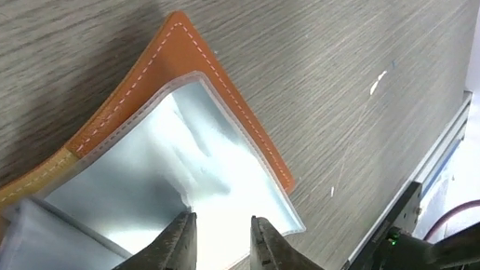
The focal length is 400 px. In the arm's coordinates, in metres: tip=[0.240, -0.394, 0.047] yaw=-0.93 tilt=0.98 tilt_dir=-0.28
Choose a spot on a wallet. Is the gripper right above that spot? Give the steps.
Wallet: at (177, 59)
Going straight down, the gripper lands at: (204, 215)
Offset right in the picture ≈ -0.009 m
Offset up in the picture ≈ 0.058 m
Picture right, in the arm's axes = (cos(yaw), sin(yaw)) = (cos(-0.93), sin(-0.93)) = (0.598, -0.802)
Picture up, in the arm's axes = (-sin(yaw), cos(yaw)) = (0.802, 0.598)
Move = offset right · picture right + offset up · picture up = -0.009 · (0.598, -0.802) + 0.058 · (0.802, 0.598) = (0.041, 0.042) m
Goal = tip + move = (0.240, -0.394) + (0.041, 0.042) = (0.281, -0.352) m
Length of the move = √(0.041² + 0.042²) = 0.059 m
Lined up (within 0.02 m)? 0.059 ≥ 0.02, so no
